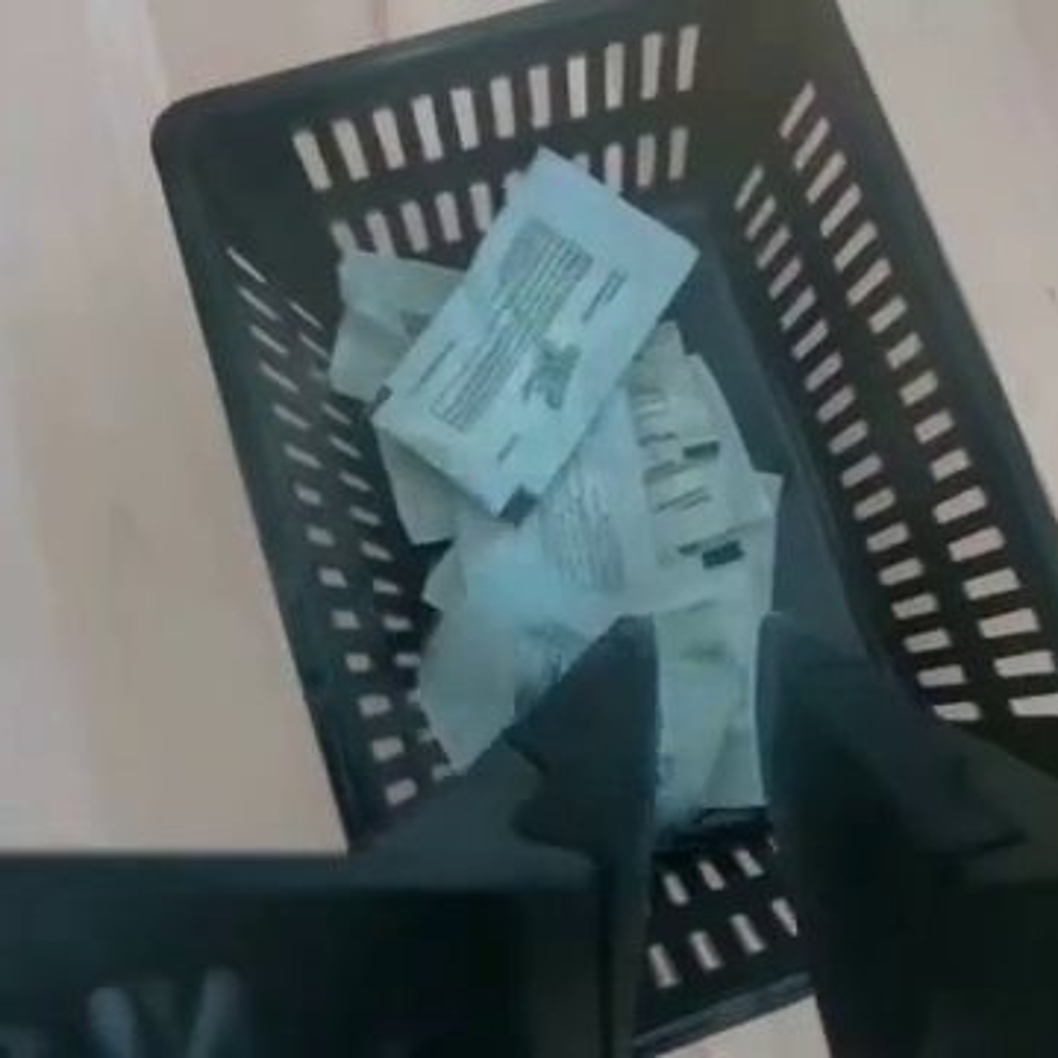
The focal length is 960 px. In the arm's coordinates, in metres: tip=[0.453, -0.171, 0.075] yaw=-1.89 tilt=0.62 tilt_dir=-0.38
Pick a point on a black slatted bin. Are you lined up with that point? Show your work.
Black slatted bin: at (703, 98)
Where the gripper would land, going straight down: (638, 731)
Error right in the image ~ 0.009 m
Error up in the image ~ 0.115 m
Image right, in the arm's axes = (cos(yaw), sin(yaw)) = (cos(-1.89), sin(-1.89)) = (-0.314, -0.949)
Image up, in the arm's axes = (-sin(yaw), cos(yaw)) = (0.949, -0.314)
Move = error right * image right + error up * image up = 0.009 * (-0.314, -0.949) + 0.115 * (0.949, -0.314) = (0.106, -0.045) m
New position = tip + move = (0.453, -0.171) + (0.106, -0.045) = (0.559, -0.216) m
Length of the move = sqrt(0.106**2 + (-0.045)**2) = 0.115 m
Lined up (within 0.02 m)? 0.115 >= 0.02, so no
